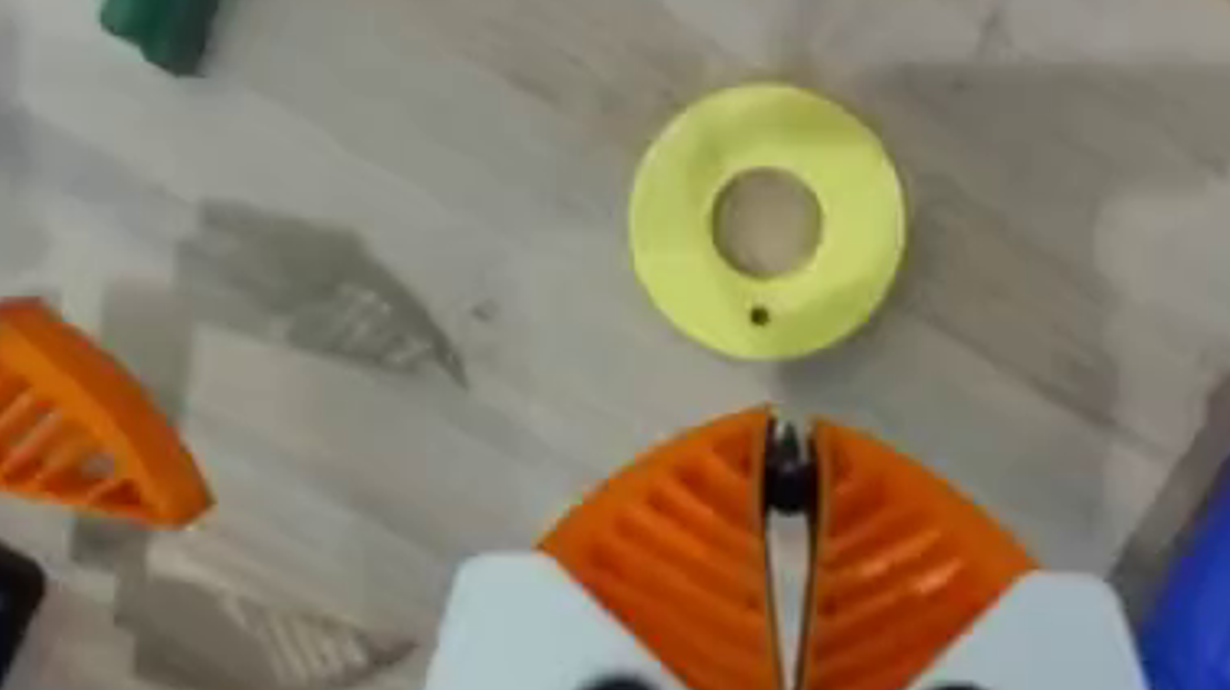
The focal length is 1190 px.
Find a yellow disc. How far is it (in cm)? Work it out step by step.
Position in the image: (766, 216)
Endpoints: (629, 222), (902, 222)
Span in pixels = 902 − 629 = 273 px
True span ≈ 8.8 cm
Depth = focal length × true span ÷ span in pixels = 1190 × 8.8 ÷ 273 = 38.4 cm
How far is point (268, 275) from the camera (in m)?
0.41
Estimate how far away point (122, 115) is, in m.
0.40
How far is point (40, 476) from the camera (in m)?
0.25
